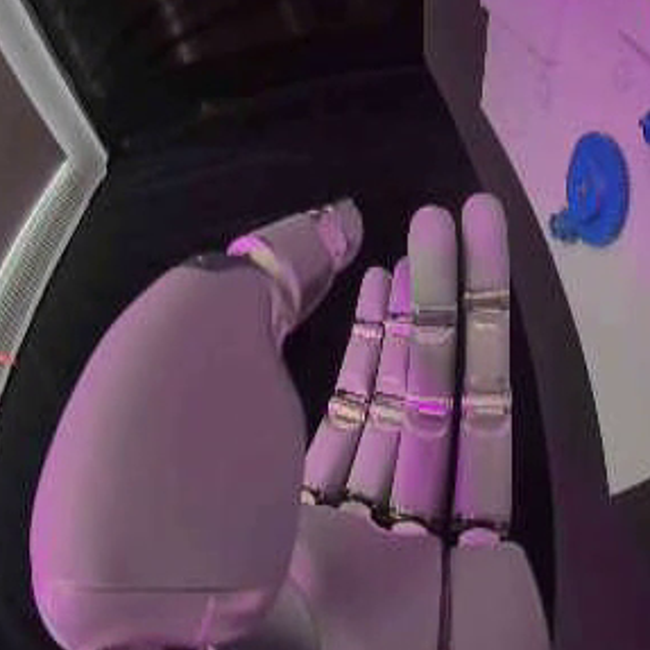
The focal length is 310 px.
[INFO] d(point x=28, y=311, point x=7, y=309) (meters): 0.10
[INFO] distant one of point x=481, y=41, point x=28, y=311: point x=28, y=311
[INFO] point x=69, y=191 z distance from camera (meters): 1.18
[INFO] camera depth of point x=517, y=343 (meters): 0.33
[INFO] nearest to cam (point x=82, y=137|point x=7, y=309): point x=7, y=309
